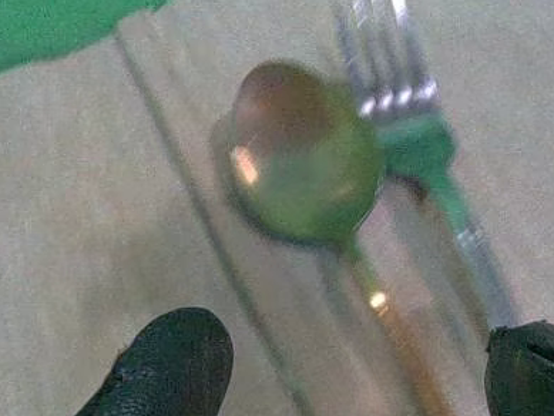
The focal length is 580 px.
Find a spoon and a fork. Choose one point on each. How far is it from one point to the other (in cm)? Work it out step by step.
Spoon: pixel (306, 158), depth ≈ 16.6 cm
Fork: pixel (392, 84), depth ≈ 18.9 cm
Offset in the image plane ≈ 4.0 cm
Depth offset = 18.9 - 16.6 = 2.3 cm
Total distance = √(offset in the image plane² + depth offset²) = √(4.0² + 2.3²) = 4.6 cm
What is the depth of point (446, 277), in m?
0.154
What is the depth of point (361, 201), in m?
0.158
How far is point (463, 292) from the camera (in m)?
0.151
